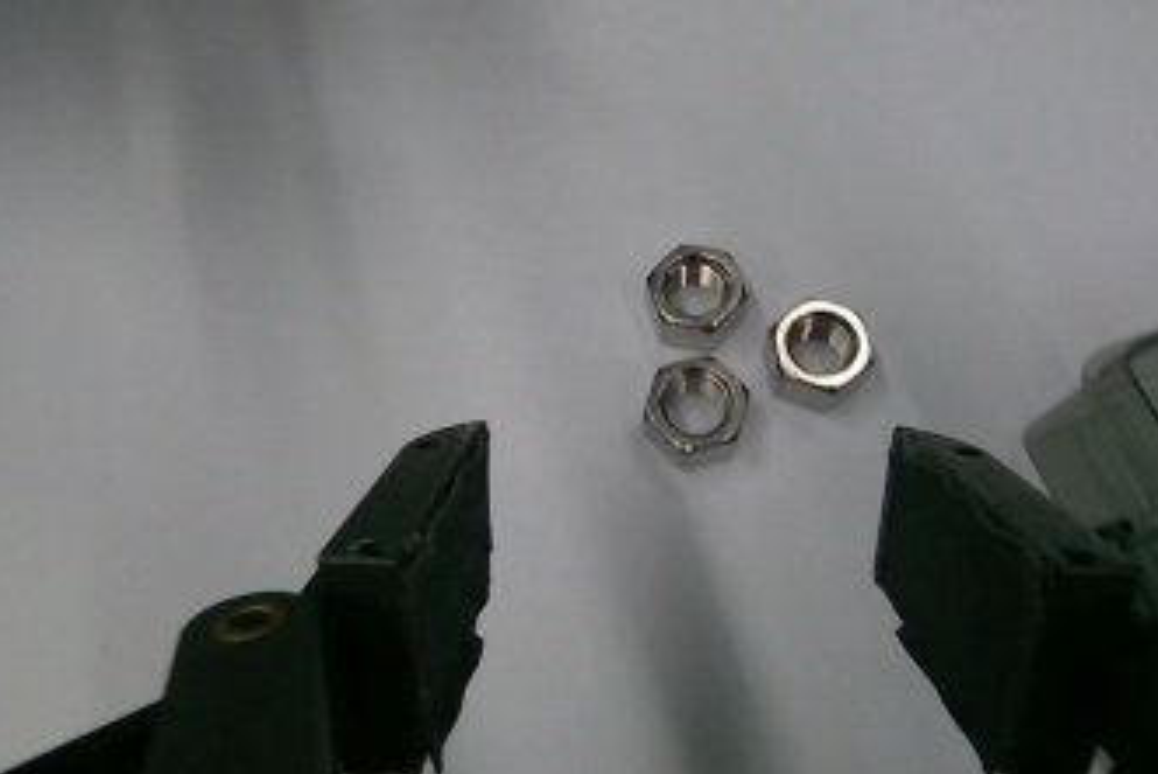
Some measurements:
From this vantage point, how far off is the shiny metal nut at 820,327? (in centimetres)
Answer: About 17 centimetres.
